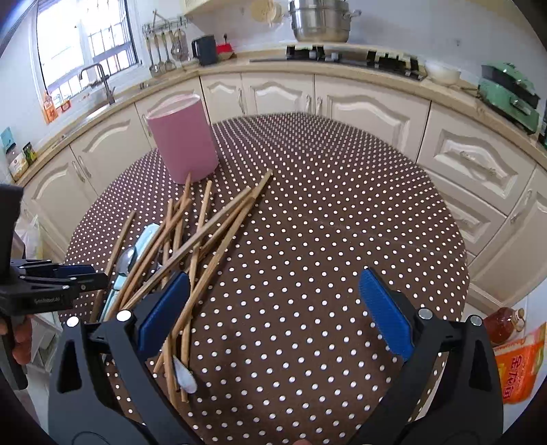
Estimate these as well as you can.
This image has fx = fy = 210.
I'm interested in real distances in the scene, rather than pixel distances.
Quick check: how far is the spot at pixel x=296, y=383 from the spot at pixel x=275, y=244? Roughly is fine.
They're about 13cm apart.
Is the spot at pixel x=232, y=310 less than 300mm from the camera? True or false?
true
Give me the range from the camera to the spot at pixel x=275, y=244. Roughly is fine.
The camera is 21cm from the spot at pixel x=275, y=244.
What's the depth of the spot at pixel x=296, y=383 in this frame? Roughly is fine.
Roughly 11cm.
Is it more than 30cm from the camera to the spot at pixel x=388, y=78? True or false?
true
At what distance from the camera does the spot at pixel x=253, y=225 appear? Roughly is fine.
Roughly 23cm from the viewpoint.
